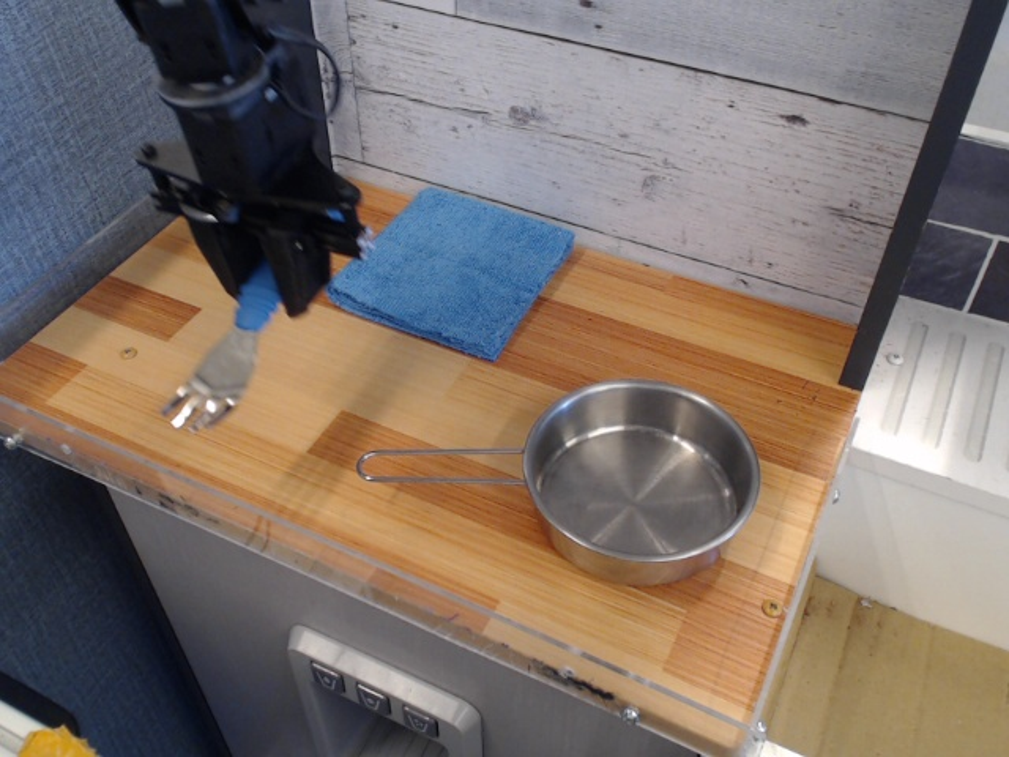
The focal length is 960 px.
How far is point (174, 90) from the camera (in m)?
0.34
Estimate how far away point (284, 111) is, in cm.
37.5
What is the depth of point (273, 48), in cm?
36.4
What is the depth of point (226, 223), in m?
0.40
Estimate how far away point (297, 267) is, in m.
0.39
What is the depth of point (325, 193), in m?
0.37
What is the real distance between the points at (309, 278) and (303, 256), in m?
0.03
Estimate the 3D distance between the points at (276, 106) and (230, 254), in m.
0.07
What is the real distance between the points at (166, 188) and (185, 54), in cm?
8.8
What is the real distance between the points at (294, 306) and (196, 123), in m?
0.09
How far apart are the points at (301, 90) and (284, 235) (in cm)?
5.8
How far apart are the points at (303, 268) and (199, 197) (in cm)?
5.4
